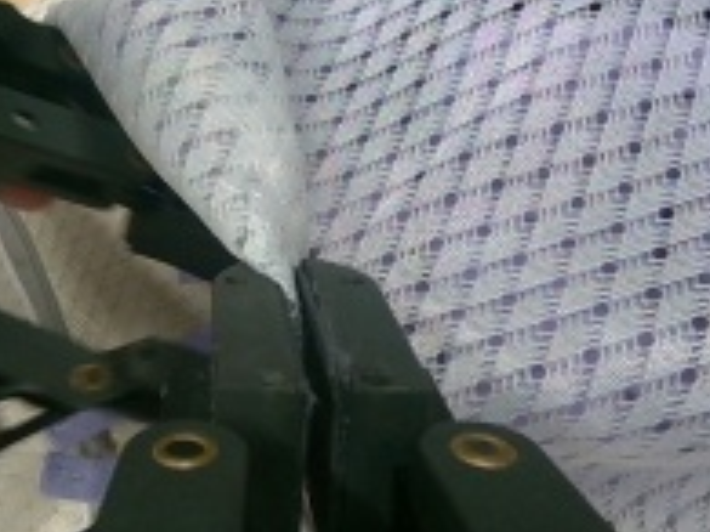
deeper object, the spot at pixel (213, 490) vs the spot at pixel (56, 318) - The spot at pixel (56, 318).
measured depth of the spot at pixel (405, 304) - 16 centimeters.
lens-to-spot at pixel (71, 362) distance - 13 centimeters.
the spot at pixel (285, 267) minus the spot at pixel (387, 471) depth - 4 centimeters.
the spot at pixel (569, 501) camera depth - 8 centimeters.
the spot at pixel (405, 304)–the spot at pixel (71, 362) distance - 7 centimeters.
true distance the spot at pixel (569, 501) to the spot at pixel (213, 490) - 3 centimeters.
